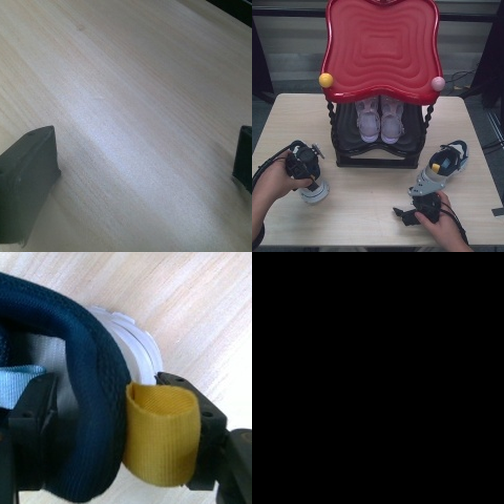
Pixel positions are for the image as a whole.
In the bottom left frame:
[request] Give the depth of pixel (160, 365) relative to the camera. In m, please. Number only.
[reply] 0.168
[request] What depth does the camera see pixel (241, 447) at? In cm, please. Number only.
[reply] 7.2
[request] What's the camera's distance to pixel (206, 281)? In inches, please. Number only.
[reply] 6.8
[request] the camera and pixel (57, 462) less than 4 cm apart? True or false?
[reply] False
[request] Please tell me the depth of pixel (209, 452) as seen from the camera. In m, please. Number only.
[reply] 0.080
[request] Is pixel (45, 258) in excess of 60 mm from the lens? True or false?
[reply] True
